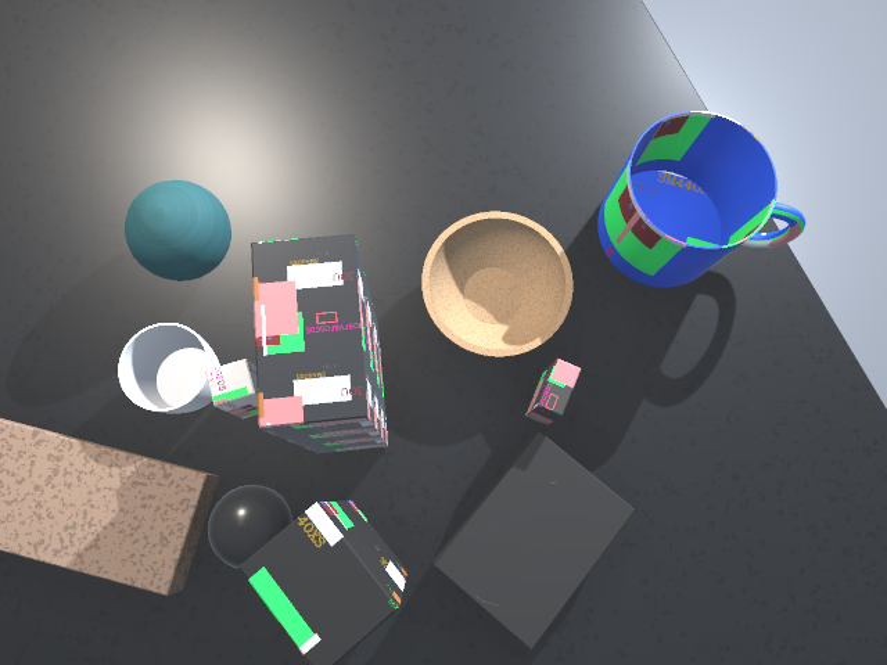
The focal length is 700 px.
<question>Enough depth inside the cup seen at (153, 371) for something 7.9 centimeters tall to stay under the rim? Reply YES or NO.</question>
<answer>NO</answer>
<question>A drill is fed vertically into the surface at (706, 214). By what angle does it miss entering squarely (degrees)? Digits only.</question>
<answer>0</answer>
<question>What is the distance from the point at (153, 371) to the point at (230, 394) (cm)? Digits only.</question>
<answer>9.6</answer>
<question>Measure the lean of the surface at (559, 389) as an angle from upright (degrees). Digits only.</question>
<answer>90</answer>
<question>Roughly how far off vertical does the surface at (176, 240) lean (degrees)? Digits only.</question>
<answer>55</answer>
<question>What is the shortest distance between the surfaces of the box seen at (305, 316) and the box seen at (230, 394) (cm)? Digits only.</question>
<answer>2.5</answer>
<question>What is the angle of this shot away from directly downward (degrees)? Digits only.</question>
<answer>13</answer>
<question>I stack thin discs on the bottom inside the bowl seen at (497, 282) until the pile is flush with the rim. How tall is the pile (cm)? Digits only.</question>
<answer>3.2</answer>
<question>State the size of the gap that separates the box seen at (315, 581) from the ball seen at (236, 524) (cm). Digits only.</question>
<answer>0.4</answer>
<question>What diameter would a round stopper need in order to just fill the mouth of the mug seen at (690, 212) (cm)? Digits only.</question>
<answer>9.0</answer>
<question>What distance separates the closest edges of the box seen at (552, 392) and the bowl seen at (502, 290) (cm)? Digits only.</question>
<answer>1.4</answer>
